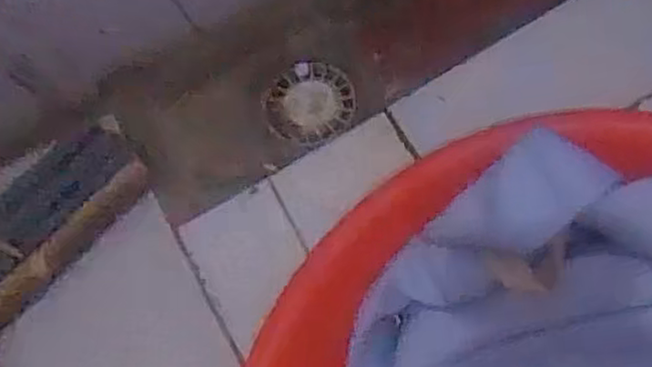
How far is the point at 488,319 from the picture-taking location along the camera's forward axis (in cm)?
50.6

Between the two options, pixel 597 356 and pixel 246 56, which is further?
pixel 246 56

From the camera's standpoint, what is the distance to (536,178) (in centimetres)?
42.4

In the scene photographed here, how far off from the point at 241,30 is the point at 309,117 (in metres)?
0.111

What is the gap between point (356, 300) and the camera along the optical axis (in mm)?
480

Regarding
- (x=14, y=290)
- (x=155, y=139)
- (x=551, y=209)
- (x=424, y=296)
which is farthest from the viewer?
(x=155, y=139)

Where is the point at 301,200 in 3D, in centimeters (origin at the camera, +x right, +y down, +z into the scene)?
(-2.0, 1.6, 67.0)

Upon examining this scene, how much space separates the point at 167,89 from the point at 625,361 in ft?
1.646

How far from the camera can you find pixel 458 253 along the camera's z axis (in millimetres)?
463

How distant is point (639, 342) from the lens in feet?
1.572

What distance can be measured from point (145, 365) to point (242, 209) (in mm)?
162

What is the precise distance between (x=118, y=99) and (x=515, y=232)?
437mm

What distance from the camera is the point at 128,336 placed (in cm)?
66.8

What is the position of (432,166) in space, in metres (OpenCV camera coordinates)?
(0.076, -0.012, 0.474)

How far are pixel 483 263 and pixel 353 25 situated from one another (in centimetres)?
36.2

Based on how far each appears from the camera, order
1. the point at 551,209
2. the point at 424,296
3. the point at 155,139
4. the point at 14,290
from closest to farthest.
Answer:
1. the point at 551,209
2. the point at 424,296
3. the point at 14,290
4. the point at 155,139

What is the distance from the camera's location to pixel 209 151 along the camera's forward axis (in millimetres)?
748

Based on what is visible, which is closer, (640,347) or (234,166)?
(640,347)

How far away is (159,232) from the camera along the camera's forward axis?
689 millimetres

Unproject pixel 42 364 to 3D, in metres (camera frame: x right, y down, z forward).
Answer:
(-0.242, 0.158, 0.660)

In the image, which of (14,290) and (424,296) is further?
(14,290)

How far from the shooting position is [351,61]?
738 millimetres

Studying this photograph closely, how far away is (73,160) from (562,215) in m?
0.461
